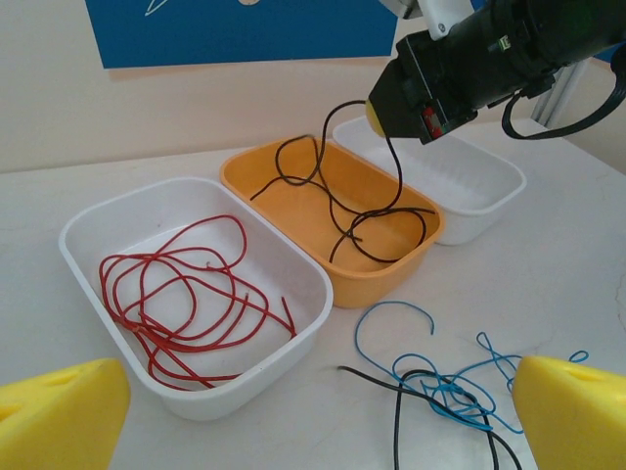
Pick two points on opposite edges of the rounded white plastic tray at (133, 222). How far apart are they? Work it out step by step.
Actual size ≈ 16.3 cm
Edges: (115, 339), (277, 231)
Size in pixels = sqrt((277 - 115)^2 + (339 - 231)^2) = 195 px
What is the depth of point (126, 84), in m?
0.500
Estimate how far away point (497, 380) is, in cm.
33.8
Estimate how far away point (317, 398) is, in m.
0.313
